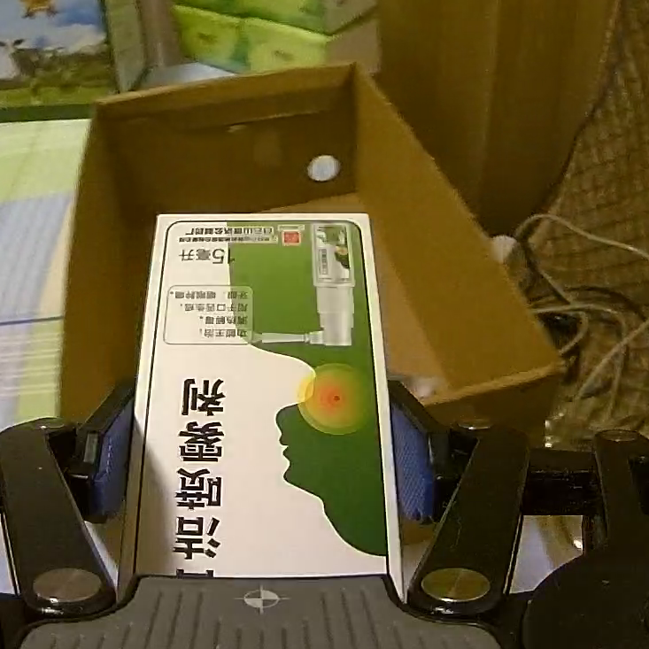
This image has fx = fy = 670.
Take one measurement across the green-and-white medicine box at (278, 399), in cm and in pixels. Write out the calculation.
Physical size ~ 4.9 cm
Edge pixels: (135, 397), (388, 401)
Size in the image = sqrt((388 - 135)**2 + (401 - 397)**2) = 253 px
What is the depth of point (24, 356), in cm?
46.7
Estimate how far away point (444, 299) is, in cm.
39.5
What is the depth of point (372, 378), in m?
0.13
